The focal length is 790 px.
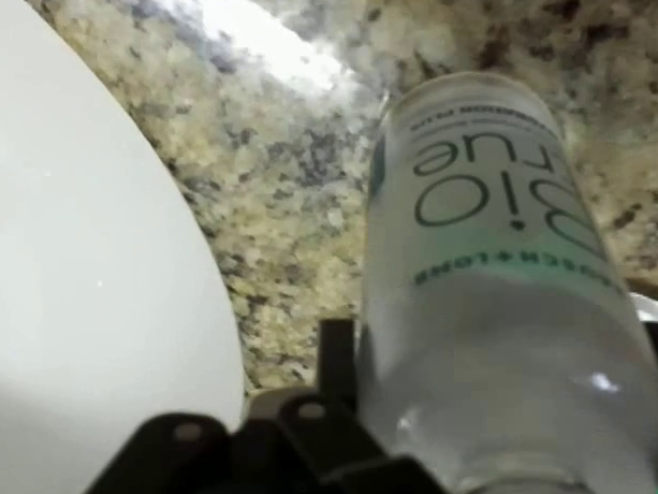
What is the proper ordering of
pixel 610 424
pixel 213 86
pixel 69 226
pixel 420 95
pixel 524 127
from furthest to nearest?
pixel 69 226 > pixel 213 86 > pixel 420 95 > pixel 524 127 > pixel 610 424

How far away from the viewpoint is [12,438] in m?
0.48

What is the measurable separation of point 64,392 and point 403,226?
0.37m

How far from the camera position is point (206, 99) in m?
0.25

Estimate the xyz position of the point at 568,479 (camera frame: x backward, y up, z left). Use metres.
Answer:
(-0.119, -0.036, -0.037)

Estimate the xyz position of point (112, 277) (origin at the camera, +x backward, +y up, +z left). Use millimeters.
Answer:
(-422, -16, 115)

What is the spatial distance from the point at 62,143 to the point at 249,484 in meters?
0.30

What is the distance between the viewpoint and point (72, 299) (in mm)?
454

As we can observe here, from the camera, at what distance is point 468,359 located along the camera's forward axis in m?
0.13

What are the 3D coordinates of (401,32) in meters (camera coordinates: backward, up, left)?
(-0.227, 0.061, -0.021)

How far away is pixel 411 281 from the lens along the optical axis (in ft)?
0.49

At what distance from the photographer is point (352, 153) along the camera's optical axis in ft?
0.81

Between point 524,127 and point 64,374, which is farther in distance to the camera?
point 64,374

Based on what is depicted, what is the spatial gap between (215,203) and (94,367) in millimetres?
231

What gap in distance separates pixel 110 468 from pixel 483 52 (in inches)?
6.48

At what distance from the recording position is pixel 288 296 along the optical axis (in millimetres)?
281

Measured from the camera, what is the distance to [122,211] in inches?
14.73

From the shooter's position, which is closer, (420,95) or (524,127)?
(524,127)

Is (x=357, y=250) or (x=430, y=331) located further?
(x=357, y=250)

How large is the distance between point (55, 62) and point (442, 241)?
0.16 metres

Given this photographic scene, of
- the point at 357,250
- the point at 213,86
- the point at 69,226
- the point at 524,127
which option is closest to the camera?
the point at 524,127

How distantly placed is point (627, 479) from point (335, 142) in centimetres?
14.9

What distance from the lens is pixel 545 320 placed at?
0.13 meters
